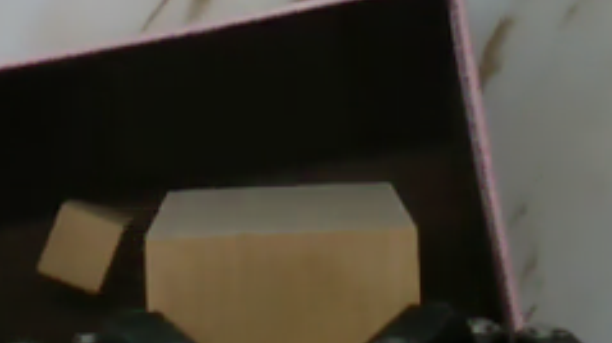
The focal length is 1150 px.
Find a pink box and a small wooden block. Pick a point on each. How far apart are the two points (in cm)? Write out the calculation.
Pink box: at (323, 90), depth ≈ 34.1 cm
Small wooden block: at (83, 241), depth ≈ 32.0 cm
Difference across the image ≈ 7.8 cm
Depth difference = 34.1 − 32.0 = 2.1 cm
Total distance = √(difference across the image² + depth difference²) = √(7.8² + 2.1²) = 8.1 cm
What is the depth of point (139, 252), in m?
0.338
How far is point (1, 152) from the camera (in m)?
0.339
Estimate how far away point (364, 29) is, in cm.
33.9
